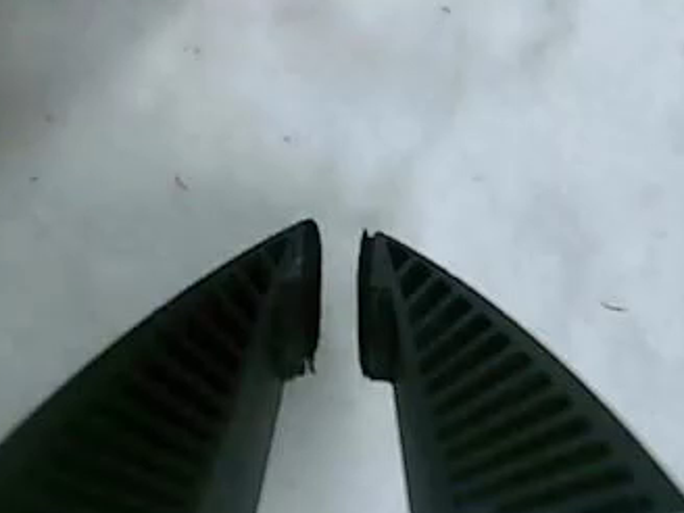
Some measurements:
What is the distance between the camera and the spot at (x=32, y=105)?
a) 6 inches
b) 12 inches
a) 6 inches
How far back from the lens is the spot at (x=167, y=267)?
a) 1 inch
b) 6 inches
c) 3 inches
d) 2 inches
b) 6 inches
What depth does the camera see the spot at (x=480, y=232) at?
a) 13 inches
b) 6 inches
b) 6 inches
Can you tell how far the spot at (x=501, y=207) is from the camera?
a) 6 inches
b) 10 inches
a) 6 inches
